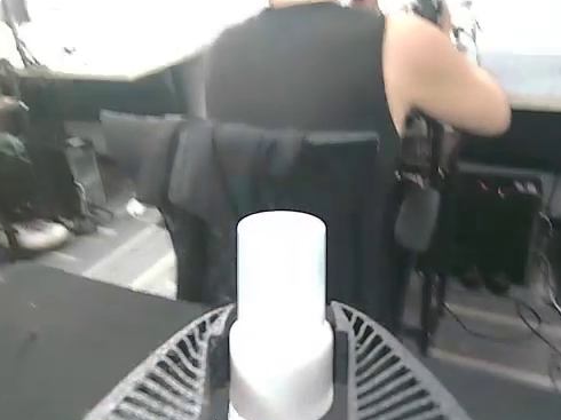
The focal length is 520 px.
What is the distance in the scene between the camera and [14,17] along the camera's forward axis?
2.265 meters

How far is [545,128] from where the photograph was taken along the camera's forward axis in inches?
52.44

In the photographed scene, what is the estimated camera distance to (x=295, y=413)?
4.56 inches

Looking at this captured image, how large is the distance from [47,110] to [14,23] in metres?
0.435

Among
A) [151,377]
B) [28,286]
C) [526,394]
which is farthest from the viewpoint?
[28,286]

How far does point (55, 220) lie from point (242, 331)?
2.235 metres

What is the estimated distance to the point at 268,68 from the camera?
2.385 feet

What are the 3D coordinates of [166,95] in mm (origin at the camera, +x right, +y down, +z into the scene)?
(-456, -460, 2129)

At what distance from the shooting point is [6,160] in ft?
6.293

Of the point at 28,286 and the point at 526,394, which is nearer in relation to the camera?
the point at 526,394

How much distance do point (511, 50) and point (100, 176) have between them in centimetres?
170.2

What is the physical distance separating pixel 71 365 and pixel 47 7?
2257mm

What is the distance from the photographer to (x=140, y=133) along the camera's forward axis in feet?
2.553

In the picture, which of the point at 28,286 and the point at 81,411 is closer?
the point at 81,411

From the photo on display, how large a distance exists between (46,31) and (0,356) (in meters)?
2.103

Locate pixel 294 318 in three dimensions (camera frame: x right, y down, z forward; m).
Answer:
(0.003, 0.024, 0.115)

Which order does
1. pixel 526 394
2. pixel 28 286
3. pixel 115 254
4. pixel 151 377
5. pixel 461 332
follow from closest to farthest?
pixel 151 377 < pixel 526 394 < pixel 28 286 < pixel 461 332 < pixel 115 254

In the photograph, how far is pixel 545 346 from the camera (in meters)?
1.375

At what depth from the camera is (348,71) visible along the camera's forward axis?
0.698 m

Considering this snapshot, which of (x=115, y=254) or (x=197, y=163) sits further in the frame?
(x=115, y=254)

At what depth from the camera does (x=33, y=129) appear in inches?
82.38

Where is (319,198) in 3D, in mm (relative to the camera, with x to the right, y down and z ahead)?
(55, -16, 724)

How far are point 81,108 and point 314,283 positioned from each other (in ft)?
7.470
